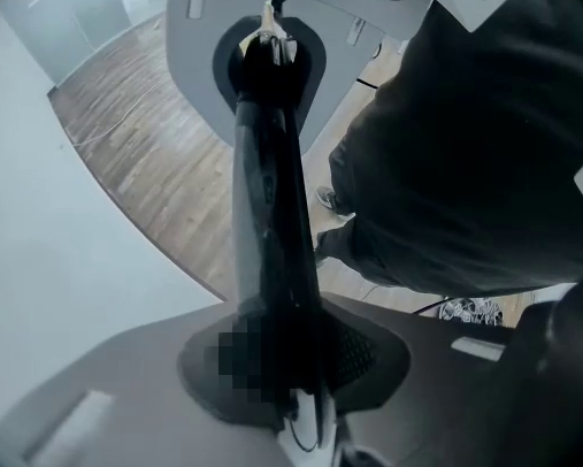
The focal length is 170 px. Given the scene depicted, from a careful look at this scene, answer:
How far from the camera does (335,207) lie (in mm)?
1050

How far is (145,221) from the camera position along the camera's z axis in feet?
3.00

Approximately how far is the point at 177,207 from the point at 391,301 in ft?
5.11

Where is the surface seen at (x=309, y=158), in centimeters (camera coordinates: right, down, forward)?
(13.2, -53.0, 114.5)

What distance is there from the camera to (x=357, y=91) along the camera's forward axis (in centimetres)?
138.2

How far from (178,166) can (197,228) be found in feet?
1.56

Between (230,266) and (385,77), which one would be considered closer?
(230,266)

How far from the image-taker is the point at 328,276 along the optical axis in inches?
41.42

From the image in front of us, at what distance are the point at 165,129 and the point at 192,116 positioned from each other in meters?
0.25

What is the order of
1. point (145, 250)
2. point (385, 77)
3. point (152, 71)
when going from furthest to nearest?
point (385, 77), point (152, 71), point (145, 250)

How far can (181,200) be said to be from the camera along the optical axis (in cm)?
97.3

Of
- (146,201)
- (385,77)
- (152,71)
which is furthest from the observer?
(385,77)

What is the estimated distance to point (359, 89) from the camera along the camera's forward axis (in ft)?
4.58

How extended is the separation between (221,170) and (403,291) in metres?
1.53

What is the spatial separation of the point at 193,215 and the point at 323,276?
874mm

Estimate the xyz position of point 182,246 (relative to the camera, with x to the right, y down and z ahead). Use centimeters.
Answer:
(-64.0, 9.2, 93.0)

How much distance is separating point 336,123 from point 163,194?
55.90 inches

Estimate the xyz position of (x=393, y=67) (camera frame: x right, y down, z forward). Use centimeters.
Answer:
(154.5, -238.0, 163.9)

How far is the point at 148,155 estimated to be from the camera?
98.4 cm

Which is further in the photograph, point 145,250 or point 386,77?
point 386,77

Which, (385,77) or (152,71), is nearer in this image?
(152,71)

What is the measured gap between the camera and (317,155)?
3.797ft

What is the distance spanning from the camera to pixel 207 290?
0.83m
